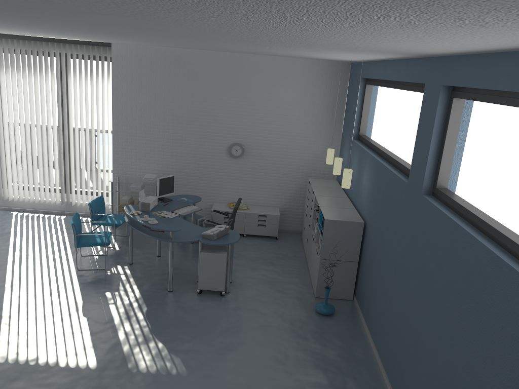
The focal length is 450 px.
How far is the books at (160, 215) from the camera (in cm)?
672.8
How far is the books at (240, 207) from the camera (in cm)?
826.4
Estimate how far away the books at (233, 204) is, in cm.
825.3
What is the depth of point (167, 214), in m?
6.734
